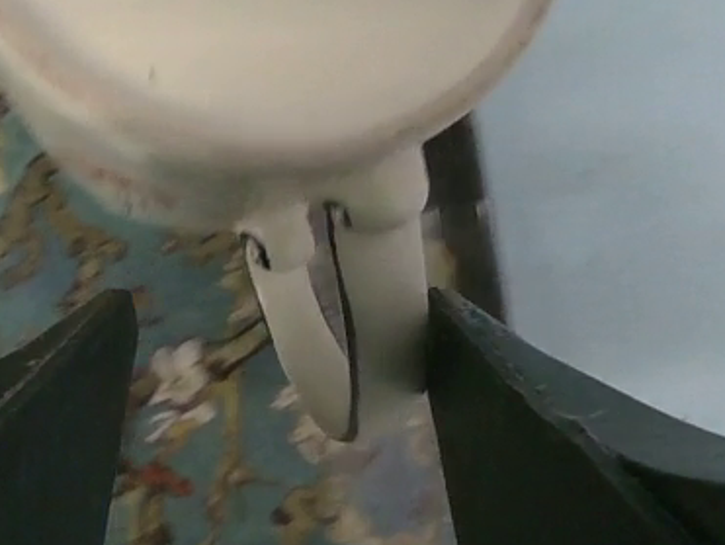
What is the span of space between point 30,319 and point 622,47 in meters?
0.200

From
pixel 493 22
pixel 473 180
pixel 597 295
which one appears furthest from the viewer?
pixel 597 295

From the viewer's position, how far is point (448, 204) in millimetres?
228

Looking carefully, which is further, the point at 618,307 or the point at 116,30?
the point at 618,307

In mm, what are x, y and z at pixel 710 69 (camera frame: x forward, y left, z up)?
(260, -114, 67)

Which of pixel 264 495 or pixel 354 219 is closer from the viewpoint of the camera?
pixel 354 219

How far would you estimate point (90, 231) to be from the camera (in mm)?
202

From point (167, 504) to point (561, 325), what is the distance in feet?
0.422

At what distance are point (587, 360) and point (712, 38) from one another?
11.6cm

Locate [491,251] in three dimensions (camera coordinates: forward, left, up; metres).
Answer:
(0.229, -0.037, 0.007)

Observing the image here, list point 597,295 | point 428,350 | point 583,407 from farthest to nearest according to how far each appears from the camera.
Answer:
point 597,295
point 428,350
point 583,407

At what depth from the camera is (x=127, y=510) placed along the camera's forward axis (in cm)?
20.4

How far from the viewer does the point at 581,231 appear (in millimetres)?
247

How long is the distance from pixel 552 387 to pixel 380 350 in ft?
0.133

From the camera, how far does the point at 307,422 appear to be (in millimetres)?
218

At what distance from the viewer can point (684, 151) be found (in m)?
0.257

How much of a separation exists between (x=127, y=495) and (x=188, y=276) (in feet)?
0.200

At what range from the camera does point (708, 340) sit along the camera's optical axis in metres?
0.258

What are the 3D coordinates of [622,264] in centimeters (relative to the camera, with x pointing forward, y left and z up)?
(25.0, -8.1, 0.3)

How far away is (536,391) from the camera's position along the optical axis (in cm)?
9.7

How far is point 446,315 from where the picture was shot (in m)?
0.131

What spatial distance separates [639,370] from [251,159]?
18.4cm

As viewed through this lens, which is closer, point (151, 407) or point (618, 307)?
point (151, 407)
